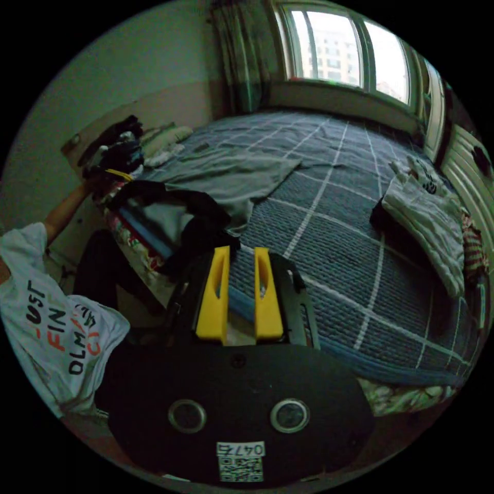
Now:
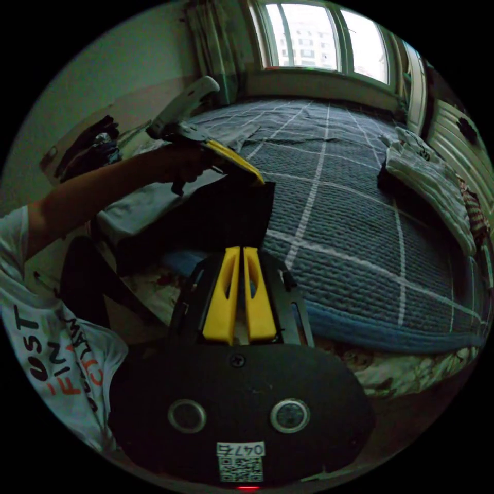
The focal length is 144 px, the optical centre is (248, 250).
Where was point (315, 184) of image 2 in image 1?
[308, 215]
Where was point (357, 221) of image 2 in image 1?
[337, 254]
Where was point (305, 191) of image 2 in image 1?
[298, 221]
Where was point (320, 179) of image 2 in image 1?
[315, 209]
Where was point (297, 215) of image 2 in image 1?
[285, 243]
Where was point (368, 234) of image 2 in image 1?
[345, 267]
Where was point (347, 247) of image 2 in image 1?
[320, 276]
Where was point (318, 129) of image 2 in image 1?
[329, 152]
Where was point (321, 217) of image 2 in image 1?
[306, 247]
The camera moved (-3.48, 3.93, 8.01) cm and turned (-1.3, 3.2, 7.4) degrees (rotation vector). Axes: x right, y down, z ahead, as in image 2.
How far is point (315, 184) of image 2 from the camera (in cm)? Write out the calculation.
Match in image 1: (308, 215)
Lens distortion: too large to triangulate
Estimated depth ≈ 34.9 cm
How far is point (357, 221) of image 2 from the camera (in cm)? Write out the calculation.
Match in image 1: (337, 254)
Lens distortion: too large to triangulate
Estimated depth ≈ 27.1 cm
